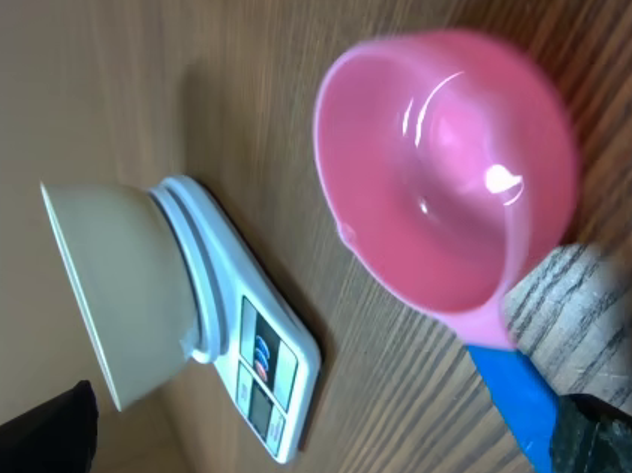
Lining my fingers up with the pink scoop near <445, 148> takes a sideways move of 3.1 cm right.
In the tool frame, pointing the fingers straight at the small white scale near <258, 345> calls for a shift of 4.7 cm left and 11.6 cm down.
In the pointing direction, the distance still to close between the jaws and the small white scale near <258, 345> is 17.5 cm.
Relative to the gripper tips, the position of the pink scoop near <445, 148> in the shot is higher.
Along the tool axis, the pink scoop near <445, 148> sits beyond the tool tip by 5.8 cm.
